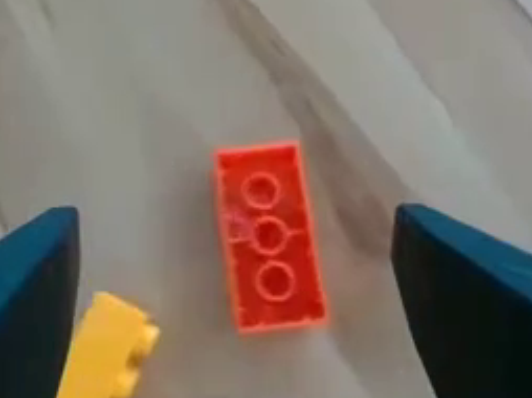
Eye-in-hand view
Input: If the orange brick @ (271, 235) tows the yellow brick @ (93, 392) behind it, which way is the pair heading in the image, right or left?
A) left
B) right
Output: B
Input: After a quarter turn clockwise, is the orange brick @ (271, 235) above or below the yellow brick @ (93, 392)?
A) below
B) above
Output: A
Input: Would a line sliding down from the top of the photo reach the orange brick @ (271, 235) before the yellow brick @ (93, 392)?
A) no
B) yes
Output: B
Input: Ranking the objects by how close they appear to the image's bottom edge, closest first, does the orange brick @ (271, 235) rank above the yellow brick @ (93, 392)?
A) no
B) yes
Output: A
